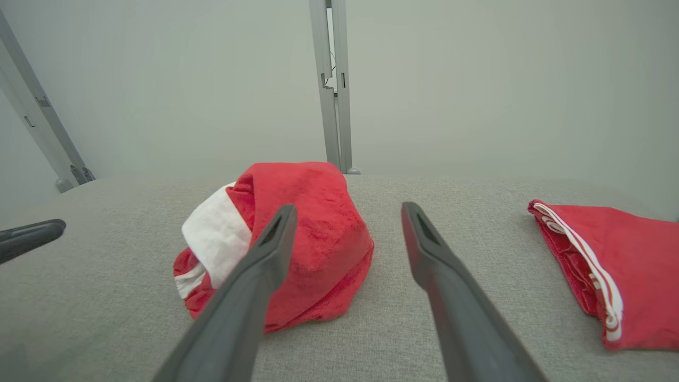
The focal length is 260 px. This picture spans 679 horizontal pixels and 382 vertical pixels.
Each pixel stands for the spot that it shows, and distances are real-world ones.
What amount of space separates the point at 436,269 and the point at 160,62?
3.025 feet

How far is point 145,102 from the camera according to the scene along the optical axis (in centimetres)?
80.3

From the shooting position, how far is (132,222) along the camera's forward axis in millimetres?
372

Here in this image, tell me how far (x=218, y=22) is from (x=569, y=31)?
796 mm

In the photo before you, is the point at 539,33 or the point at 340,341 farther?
the point at 539,33

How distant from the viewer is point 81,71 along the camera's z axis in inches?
30.97

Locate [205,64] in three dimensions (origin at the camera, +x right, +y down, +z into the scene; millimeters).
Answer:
(-363, -341, 706)

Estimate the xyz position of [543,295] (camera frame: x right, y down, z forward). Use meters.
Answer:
(0.185, 0.095, 0.232)

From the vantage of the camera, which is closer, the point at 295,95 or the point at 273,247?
the point at 273,247

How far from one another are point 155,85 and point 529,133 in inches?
40.82

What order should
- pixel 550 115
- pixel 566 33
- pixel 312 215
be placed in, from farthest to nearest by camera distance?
1. pixel 550 115
2. pixel 566 33
3. pixel 312 215

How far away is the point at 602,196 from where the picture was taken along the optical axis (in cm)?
37.6

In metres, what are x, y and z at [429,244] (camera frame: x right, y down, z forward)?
(0.029, 0.018, 0.085)

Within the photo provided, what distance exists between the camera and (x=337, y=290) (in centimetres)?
21.8

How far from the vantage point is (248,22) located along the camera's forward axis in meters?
0.632

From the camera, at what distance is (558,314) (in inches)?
8.47

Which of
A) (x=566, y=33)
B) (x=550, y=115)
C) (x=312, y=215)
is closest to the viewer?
(x=312, y=215)

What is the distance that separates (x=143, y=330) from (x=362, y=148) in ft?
2.045

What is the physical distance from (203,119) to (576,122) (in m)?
0.993

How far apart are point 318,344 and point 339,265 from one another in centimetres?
6.9

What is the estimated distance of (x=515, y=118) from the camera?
2.061 feet

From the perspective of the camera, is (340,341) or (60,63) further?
(60,63)

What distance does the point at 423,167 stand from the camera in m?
0.739
